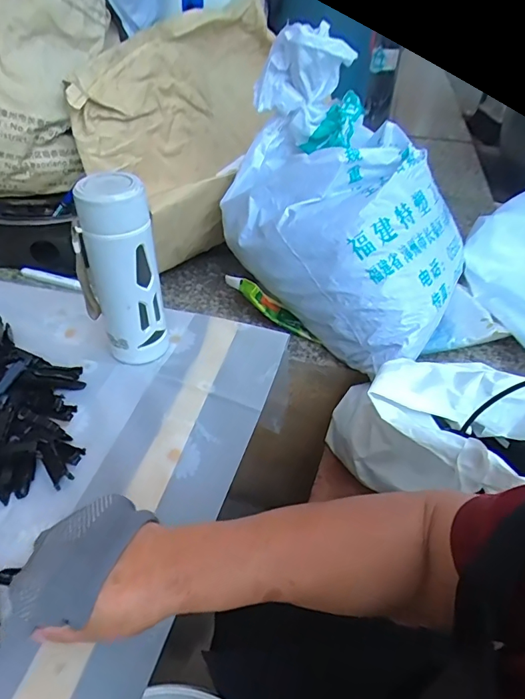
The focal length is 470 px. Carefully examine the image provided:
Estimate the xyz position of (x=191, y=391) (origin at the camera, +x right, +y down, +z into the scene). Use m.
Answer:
(-0.081, 0.048, 0.531)

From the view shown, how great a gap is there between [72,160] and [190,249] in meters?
0.24

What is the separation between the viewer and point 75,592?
1.021 ft

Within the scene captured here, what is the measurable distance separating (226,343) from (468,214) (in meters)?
0.91

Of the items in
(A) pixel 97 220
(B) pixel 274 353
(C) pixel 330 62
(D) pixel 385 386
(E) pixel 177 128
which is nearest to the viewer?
(A) pixel 97 220

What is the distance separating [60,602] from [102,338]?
339 millimetres

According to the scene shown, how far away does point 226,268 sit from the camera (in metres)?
0.92

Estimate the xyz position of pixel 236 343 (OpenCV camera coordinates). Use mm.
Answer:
(-34, -8, 596)

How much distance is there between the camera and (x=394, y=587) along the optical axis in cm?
34.2

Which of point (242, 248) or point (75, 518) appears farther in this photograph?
point (242, 248)

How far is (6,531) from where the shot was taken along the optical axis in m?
0.41

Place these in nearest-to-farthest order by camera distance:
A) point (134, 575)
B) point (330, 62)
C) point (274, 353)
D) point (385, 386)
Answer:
point (134, 575) < point (385, 386) < point (274, 353) < point (330, 62)

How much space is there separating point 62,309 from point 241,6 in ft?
2.27

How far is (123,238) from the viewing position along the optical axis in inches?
18.02

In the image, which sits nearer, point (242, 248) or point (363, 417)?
point (363, 417)

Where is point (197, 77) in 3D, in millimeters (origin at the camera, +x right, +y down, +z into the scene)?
(-128, -537, 922)

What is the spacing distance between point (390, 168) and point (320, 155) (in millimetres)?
101

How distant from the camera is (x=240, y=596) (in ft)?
1.06

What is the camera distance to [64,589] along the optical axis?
0.31m

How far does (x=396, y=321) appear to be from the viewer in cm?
63.9

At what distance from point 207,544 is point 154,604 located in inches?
1.99

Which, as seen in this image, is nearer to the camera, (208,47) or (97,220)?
(97,220)

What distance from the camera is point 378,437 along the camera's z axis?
22.95 inches
